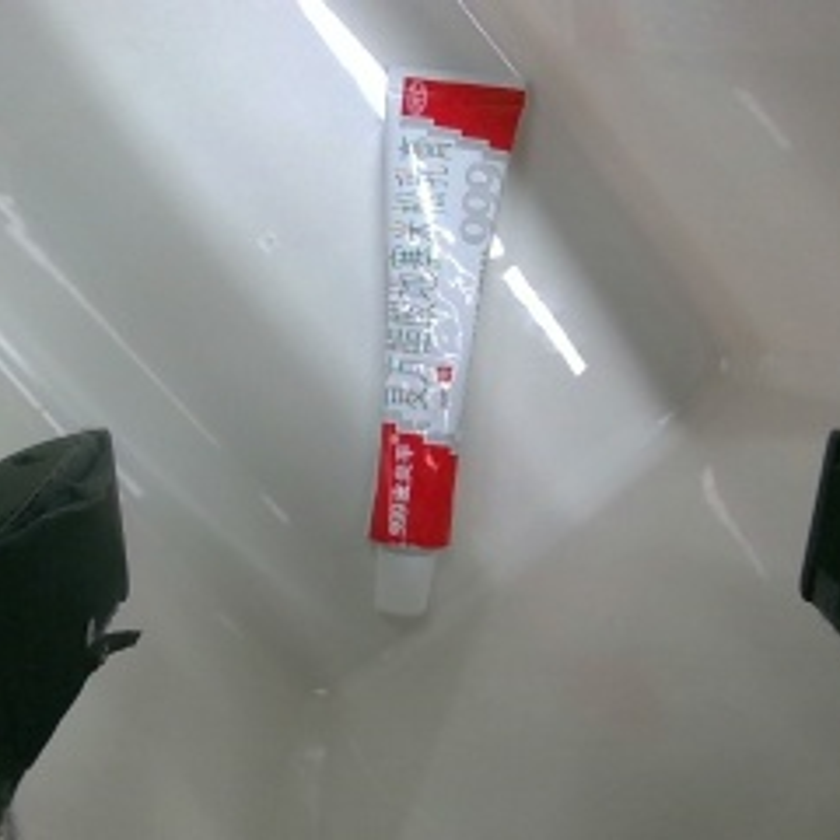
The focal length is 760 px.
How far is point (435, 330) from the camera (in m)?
0.197
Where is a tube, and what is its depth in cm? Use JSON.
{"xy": [435, 330], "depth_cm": 19.7}
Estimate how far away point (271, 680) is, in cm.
21.1
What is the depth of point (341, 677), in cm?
21.2
